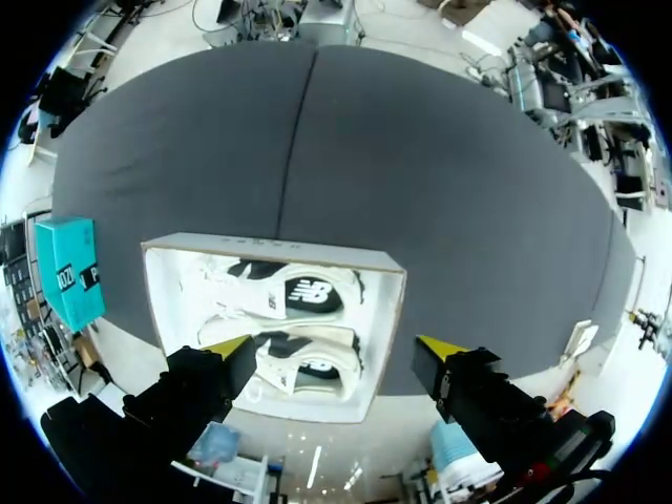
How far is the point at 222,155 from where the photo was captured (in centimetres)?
30.3

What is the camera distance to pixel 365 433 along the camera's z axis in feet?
4.997

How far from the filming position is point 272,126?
29.6 cm

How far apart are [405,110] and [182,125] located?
0.401 m

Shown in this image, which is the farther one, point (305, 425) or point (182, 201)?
point (305, 425)

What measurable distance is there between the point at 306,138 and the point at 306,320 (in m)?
0.266

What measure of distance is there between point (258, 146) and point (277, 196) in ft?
0.297

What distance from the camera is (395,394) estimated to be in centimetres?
42.3

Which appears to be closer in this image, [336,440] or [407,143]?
[407,143]

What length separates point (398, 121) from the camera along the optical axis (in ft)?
0.974

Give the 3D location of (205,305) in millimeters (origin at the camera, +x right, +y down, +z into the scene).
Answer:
(-182, 65, 264)

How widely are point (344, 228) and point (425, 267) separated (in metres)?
0.151

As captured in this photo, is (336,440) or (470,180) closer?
(470,180)

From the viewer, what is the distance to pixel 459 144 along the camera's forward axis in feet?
0.997

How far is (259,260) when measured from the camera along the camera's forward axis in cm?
26.5

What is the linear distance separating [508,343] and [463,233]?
0.343m

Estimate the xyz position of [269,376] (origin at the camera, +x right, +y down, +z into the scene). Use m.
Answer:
(-0.100, 0.177, 0.286)

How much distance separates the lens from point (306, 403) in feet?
0.991

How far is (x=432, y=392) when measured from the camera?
7.9cm

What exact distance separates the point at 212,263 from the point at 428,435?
2.503 metres

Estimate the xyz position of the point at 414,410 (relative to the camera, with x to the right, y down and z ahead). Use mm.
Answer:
(648, 1276, 1458)
